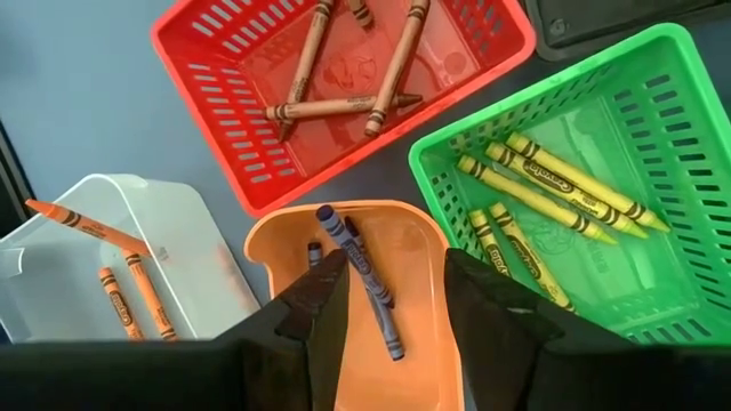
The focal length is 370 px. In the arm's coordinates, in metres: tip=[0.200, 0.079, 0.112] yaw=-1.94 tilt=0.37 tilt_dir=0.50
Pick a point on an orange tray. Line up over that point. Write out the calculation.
Orange tray: at (415, 384)
Where the gripper would land: (423, 230)
Offset right in the image ≈ -0.010 m
Offset up in the image ≈ -0.106 m
Image right, in the arm's axes = (cos(yaw), sin(yaw)) = (cos(-1.94), sin(-1.94)) = (-0.361, -0.933)
Image up, in the arm's axes = (-sin(yaw), cos(yaw)) = (0.933, -0.361)
Move = offset right × image right + offset up × image up = -0.010 × (-0.361, -0.933) + (-0.106) × (0.933, -0.361) = (-0.095, 0.048) m
Target = tip + move = (0.200, 0.079) + (-0.095, 0.048) = (0.105, 0.127) m
Distance to move = √((-0.095)² + 0.048²) = 0.106 m
Lined up before moving (within 0.02 m)? 0.106 ≥ 0.02, so no
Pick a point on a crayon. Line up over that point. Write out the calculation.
Crayon: at (521, 144)
Where the gripper would land: (423, 230)
Offset right in the image ≈ 0.044 m
Offset up in the image ≈ 0.039 m
Image right, in the arm's axes = (cos(yaw), sin(yaw)) = (cos(-1.94), sin(-1.94)) = (-0.361, -0.933)
Image up, in the arm's axes = (-sin(yaw), cos(yaw)) = (0.933, -0.361)
Move = offset right × image right + offset up × image up = 0.044 × (-0.361, -0.933) + 0.039 × (0.933, -0.361) = (0.021, -0.055) m
Target = tip + move = (0.200, 0.079) + (0.021, -0.055) = (0.221, 0.024) m
Distance to move = √(0.021² + (-0.055)²) = 0.059 m
Lined up before moving (within 0.02 m)? 0.059 ≥ 0.02, so no
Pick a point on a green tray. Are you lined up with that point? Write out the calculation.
Green tray: at (625, 114)
Where the gripper would land: (423, 230)
Offset right in the image ≈ 0.091 m
Offset up in the image ≈ 0.053 m
Image right, in the arm's axes = (cos(yaw), sin(yaw)) = (cos(-1.94), sin(-1.94)) = (-0.361, -0.933)
Image up, in the arm's axes = (-sin(yaw), cos(yaw)) = (0.933, -0.361)
Move = offset right × image right + offset up × image up = 0.091 × (-0.361, -0.933) + 0.053 × (0.933, -0.361) = (0.017, -0.104) m
Target = tip + move = (0.200, 0.079) + (0.017, -0.104) = (0.217, -0.025) m
Distance to move = √(0.017² + (-0.104)²) = 0.105 m
Lined up (within 0.02 m)? 0.105 ≥ 0.02, so no
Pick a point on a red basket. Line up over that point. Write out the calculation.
Red basket: at (226, 41)
Where the gripper would land: (423, 230)
Offset right in the image ≈ -0.119 m
Offset up in the image ≈ 0.099 m
Image right, in the arm's axes = (cos(yaw), sin(yaw)) = (cos(-1.94), sin(-1.94)) = (-0.361, -0.933)
Image up, in the arm's axes = (-sin(yaw), cos(yaw)) = (0.933, -0.361)
Move = offset right × image right + offset up × image up = -0.119 × (-0.361, -0.933) + 0.099 × (0.933, -0.361) = (0.135, 0.075) m
Target = tip + move = (0.200, 0.079) + (0.135, 0.075) = (0.335, 0.154) m
Distance to move = √(0.135² + 0.075²) = 0.154 m
Lined up before moving (within 0.02 m)? 0.154 ≥ 0.02, so no
